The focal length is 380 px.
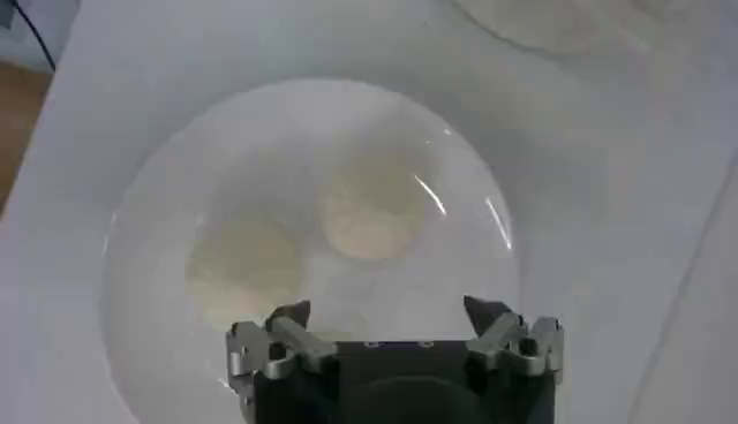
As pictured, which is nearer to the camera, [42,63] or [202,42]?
[202,42]

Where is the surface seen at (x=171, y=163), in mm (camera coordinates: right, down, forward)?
(-132, -36, 246)

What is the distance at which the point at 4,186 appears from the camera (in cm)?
82.6

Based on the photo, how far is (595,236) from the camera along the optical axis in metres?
0.361

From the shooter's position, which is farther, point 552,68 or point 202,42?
point 552,68

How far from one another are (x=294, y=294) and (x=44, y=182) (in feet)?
0.599

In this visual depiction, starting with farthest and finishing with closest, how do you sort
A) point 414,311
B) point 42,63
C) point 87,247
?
point 42,63 → point 414,311 → point 87,247

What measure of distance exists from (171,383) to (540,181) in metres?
0.340

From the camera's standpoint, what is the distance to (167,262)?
10.20 inches

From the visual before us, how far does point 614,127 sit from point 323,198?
285 mm

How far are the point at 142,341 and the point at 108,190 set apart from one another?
10.6 centimetres

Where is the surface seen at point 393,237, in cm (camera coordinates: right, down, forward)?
(1.8, 1.6, 30.4)

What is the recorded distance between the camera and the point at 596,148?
1.152 feet

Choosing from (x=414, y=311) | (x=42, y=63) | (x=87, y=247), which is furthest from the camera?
(x=42, y=63)

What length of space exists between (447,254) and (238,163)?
7.01 inches

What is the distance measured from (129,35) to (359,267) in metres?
0.229

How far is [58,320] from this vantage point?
0.255 m

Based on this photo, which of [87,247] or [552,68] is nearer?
[87,247]

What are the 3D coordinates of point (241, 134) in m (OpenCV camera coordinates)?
(-0.089, -0.057, 0.257)

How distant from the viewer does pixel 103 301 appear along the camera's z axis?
0.244m

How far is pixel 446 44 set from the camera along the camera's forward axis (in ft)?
1.001

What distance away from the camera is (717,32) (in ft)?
1.228

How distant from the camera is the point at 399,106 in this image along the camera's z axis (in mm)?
271
